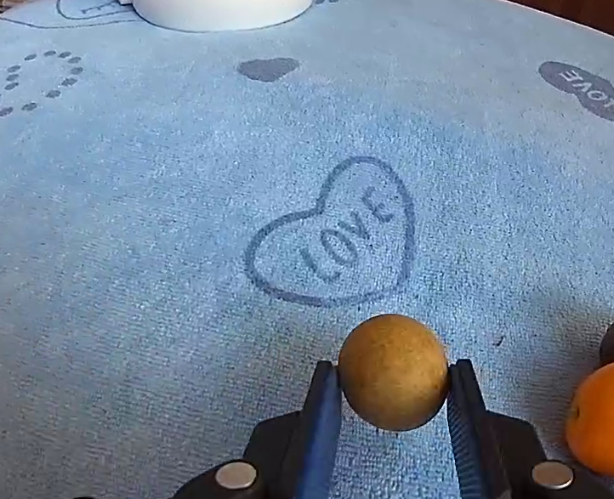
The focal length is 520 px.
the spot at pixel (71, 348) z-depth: 5.9 in
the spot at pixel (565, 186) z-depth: 8.9 in
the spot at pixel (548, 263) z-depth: 7.6 in
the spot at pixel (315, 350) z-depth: 6.3 in
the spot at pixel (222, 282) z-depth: 6.9 in
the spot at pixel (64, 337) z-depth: 6.0 in
